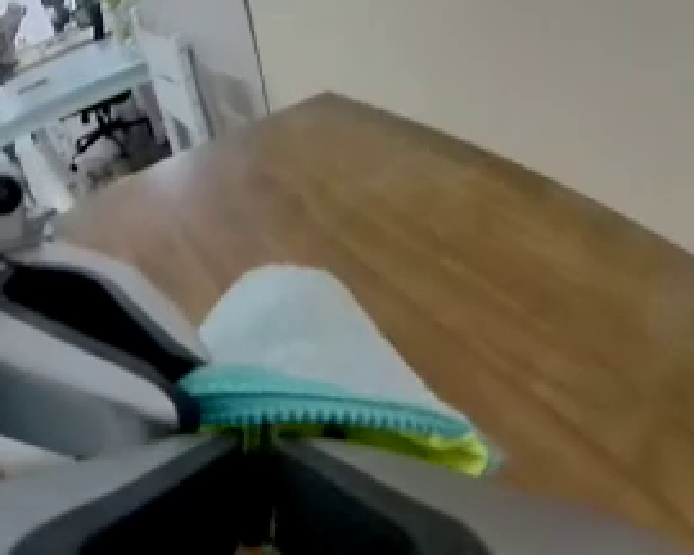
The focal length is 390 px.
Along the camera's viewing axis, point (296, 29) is 62 cm out.
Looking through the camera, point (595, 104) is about 32 cm away.
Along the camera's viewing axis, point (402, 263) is 34 cm out.
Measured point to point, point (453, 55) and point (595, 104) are 17 cm apart.
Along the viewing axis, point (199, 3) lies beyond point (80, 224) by 45 cm.
